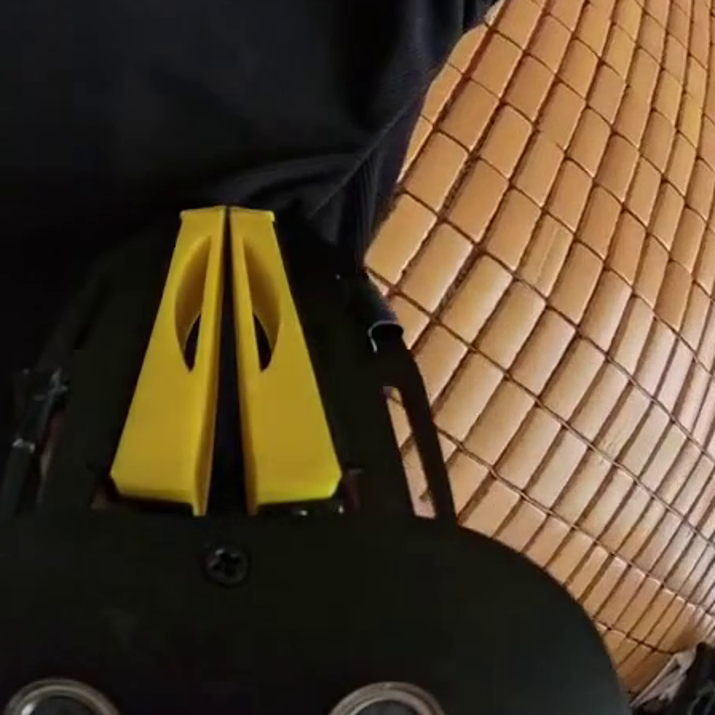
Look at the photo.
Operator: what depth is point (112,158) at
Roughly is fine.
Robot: 6 in
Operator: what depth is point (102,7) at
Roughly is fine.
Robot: 6 in
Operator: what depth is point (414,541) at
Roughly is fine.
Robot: 2 in
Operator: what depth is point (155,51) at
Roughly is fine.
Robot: 6 in
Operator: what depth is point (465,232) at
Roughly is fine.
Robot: 8 in
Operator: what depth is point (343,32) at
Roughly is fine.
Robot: 7 in
